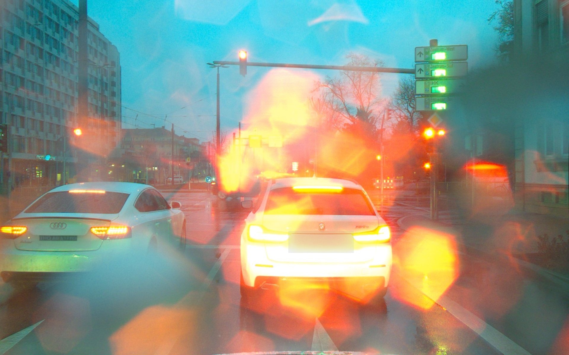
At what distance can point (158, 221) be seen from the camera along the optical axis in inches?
242

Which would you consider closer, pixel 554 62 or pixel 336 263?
pixel 336 263

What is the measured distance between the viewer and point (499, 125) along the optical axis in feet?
54.2

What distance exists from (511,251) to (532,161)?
10411mm

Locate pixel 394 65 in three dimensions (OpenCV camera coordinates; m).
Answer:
(3.74, -3.71, 17.08)

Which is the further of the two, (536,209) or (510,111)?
(536,209)

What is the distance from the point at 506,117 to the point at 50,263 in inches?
599

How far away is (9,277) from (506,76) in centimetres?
1572

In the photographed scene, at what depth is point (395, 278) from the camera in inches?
202

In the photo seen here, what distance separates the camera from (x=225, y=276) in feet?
17.0

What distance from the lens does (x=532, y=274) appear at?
783cm

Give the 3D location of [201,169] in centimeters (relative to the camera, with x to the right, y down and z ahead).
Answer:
(-829, -44, 4514)

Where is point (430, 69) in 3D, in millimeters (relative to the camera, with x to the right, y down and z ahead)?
(4992, -3568, 16946)

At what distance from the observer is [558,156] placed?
16.6m

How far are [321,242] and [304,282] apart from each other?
45 centimetres

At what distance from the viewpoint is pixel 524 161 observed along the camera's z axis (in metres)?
18.7

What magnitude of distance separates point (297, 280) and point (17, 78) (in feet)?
257

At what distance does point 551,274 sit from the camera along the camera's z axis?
745 cm

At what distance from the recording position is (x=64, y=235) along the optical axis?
5.60m

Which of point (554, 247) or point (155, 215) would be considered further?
point (554, 247)

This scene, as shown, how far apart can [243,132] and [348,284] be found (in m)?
65.3

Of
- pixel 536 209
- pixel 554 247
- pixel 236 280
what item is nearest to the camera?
pixel 236 280

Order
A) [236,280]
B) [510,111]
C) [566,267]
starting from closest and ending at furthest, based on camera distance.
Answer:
[236,280] < [566,267] < [510,111]
